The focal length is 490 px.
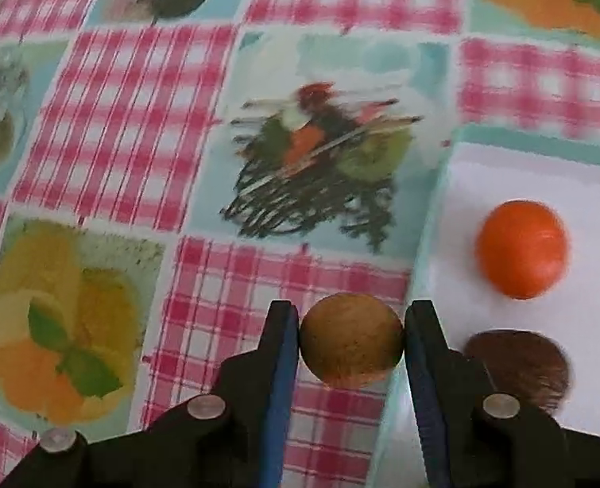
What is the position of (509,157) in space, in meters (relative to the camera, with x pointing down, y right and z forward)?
(-0.037, 0.092, 0.199)

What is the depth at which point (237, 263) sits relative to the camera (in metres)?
0.222

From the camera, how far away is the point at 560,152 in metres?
0.186

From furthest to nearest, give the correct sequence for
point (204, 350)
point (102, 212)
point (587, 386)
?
point (102, 212) > point (204, 350) > point (587, 386)

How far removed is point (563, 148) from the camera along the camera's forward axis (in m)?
0.183

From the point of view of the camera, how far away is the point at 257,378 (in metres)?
0.092

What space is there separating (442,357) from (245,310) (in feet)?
0.434

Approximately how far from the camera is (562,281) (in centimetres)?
18.9

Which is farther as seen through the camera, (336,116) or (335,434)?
(336,116)

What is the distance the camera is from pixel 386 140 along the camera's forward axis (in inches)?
8.88

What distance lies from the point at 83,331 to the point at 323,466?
13.2cm

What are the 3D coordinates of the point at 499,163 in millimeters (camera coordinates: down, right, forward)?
(-35, 90, 205)

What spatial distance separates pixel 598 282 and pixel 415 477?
4.52 inches

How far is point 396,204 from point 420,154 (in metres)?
0.027

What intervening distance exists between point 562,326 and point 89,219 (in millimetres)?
235

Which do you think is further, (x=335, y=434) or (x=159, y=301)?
(x=159, y=301)

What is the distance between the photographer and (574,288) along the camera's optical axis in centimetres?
18.7

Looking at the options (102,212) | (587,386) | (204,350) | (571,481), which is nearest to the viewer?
(571,481)

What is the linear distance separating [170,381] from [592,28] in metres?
0.284

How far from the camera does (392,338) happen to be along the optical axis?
0.113 m

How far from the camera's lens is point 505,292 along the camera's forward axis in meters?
0.179

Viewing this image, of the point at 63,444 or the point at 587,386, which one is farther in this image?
the point at 587,386

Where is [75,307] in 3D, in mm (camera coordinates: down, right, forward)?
(34, -116, 231)
